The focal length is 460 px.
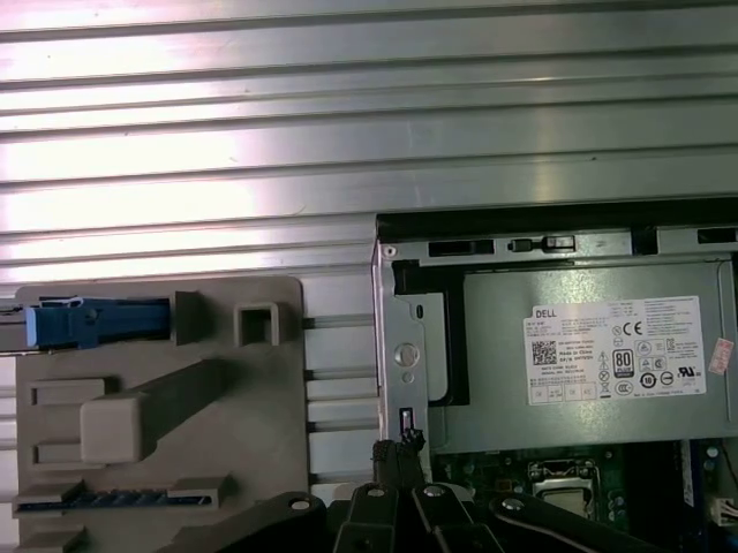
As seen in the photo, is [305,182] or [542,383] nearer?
[542,383]

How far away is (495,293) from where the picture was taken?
0.19m

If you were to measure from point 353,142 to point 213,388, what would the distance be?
214 mm

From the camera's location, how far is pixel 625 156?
14.09 inches

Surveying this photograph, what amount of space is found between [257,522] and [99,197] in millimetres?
338

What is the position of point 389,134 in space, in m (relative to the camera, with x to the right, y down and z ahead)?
(0.016, -0.115, 0.356)

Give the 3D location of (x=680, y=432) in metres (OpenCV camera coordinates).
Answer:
(0.134, 0.065, 0.194)

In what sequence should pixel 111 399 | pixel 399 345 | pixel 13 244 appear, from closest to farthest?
pixel 399 345, pixel 111 399, pixel 13 244

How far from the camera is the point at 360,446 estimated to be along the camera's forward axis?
34.7cm

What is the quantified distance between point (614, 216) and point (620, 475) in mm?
240

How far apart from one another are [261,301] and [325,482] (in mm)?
147

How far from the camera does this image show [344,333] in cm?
35.0

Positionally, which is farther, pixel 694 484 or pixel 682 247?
pixel 694 484

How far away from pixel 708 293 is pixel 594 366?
0.194 ft

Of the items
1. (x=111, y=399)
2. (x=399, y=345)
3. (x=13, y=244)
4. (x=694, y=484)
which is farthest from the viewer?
(x=13, y=244)

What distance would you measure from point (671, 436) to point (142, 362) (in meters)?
0.34

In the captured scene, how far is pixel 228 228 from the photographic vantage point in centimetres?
35.3

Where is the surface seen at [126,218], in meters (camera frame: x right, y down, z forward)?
(-0.189, -0.049, 0.353)

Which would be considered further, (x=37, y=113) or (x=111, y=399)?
(x=37, y=113)

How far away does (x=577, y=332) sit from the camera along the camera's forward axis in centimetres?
19.4

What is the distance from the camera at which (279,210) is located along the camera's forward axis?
354mm

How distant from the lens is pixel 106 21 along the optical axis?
14.01 inches

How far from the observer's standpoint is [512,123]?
0.36 metres
